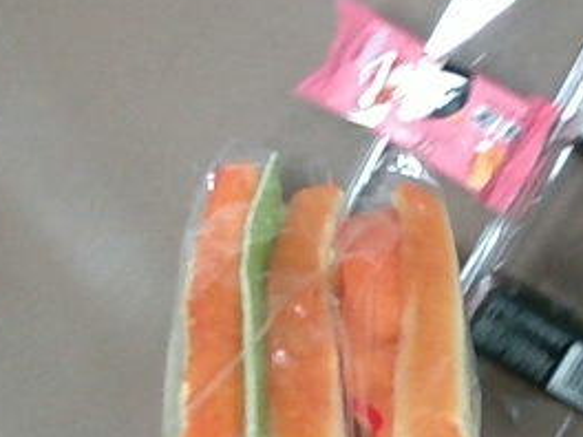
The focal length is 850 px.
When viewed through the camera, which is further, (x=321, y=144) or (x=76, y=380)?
(x=76, y=380)

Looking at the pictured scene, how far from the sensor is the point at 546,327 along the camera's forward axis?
0.321 metres

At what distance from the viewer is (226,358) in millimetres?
136

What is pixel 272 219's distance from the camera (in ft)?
0.533

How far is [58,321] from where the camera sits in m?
0.534

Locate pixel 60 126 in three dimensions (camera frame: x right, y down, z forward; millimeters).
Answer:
(-135, -55, 523)

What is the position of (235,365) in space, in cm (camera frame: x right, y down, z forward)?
(-0.8, 2.3, 13.5)

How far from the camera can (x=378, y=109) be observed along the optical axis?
1.331ft

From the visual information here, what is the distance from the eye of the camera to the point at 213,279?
14.9 cm

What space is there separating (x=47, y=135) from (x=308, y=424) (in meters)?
0.431

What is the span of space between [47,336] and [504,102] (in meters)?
0.312

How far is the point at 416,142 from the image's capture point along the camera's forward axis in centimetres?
40.3

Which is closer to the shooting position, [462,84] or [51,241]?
[462,84]

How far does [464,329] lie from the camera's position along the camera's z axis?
149 millimetres

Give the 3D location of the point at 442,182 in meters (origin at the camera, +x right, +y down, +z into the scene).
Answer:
(0.083, -0.020, 0.460)

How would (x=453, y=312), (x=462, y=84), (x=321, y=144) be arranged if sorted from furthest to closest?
(x=321, y=144)
(x=462, y=84)
(x=453, y=312)

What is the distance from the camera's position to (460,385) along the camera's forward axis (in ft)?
0.457

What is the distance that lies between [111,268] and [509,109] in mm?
258

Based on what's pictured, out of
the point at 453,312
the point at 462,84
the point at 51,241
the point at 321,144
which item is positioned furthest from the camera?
the point at 51,241

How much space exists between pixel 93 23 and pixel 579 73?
0.280 meters

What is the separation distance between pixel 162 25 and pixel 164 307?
6.49 inches

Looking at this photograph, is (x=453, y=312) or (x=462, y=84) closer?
(x=453, y=312)
